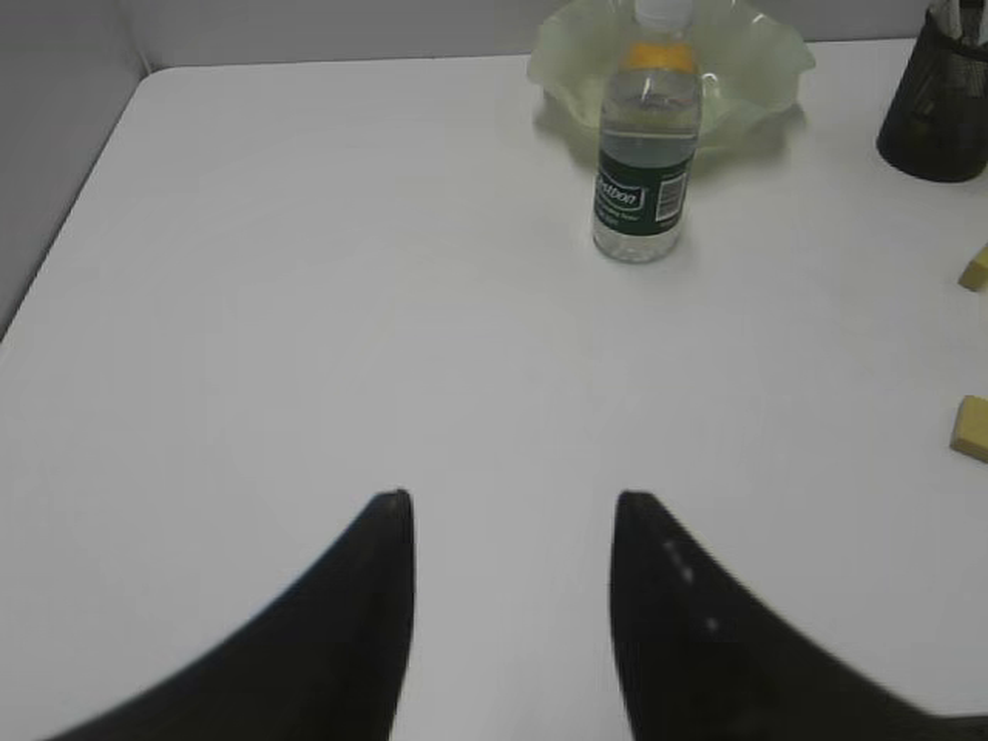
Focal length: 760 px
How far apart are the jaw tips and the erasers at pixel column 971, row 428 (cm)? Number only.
37.3
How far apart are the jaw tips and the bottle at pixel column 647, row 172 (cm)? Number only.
36.7
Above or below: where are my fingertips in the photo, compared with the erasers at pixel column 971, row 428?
below
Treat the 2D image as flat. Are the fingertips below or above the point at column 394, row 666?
above
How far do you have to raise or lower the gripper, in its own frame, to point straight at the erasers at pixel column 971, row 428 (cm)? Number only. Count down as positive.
11.2
